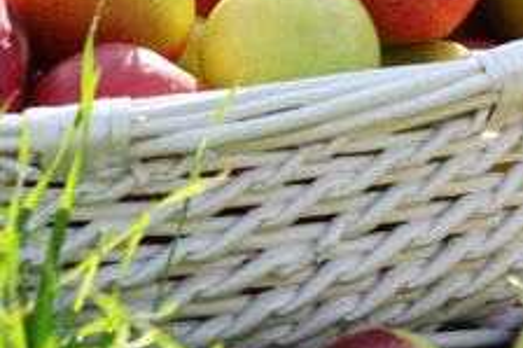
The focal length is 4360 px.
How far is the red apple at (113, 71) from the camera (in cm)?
143.3
